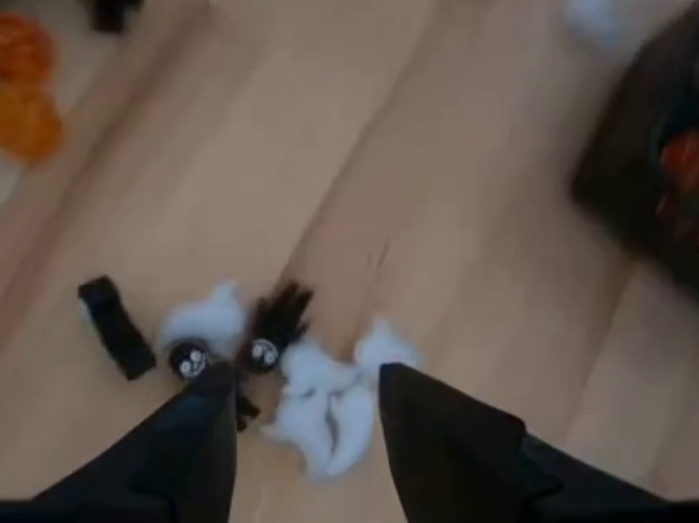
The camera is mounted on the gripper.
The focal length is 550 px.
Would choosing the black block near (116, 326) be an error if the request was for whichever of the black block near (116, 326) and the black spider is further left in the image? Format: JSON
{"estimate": "no"}
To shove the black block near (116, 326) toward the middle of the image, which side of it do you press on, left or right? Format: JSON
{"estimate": "left"}
